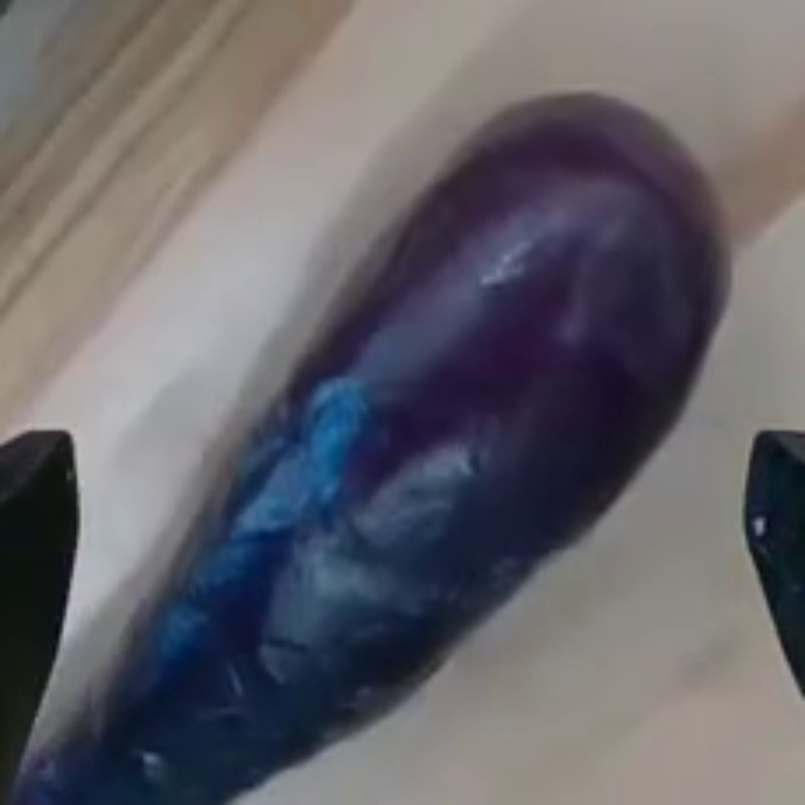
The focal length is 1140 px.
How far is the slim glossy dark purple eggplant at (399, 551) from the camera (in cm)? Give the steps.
Actual size ≈ 3.5 cm
Edge pixels: (248, 437), (483, 614)
Size in pixels = √((483 − 248)² + (614 − 437)²) = 294 px
Distance from the camera = focal length × actual size / size in pixels = 1140 × 3.5 / 294 = 13.6 cm
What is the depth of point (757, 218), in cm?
14.8
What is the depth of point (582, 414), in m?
0.12
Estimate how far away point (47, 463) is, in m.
0.10
